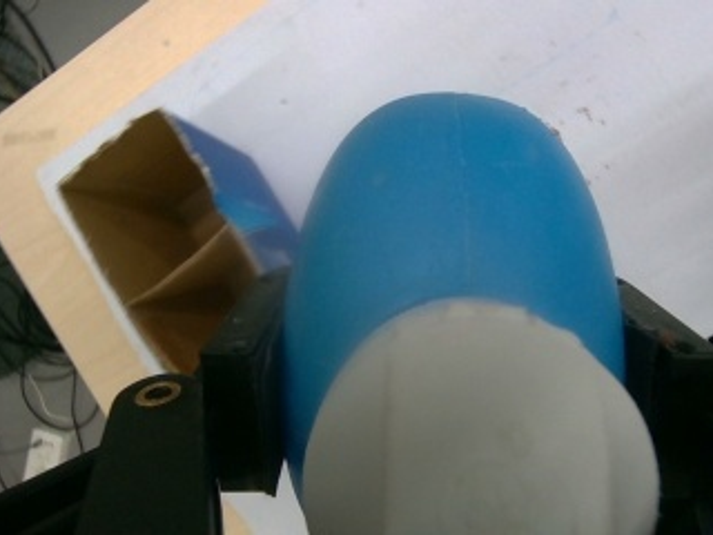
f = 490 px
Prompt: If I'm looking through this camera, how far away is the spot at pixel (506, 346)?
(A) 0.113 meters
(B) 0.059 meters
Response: B

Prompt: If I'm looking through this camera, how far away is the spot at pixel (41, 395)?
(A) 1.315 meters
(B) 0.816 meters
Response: A

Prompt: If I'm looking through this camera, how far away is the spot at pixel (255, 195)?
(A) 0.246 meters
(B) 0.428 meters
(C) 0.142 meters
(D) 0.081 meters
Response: B

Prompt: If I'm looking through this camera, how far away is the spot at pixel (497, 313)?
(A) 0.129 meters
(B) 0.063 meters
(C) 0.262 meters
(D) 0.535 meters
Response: B

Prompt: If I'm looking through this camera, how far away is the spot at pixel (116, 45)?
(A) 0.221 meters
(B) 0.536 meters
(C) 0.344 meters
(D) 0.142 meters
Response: B

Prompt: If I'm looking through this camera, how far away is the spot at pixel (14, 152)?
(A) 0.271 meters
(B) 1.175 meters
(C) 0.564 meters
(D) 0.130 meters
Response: C

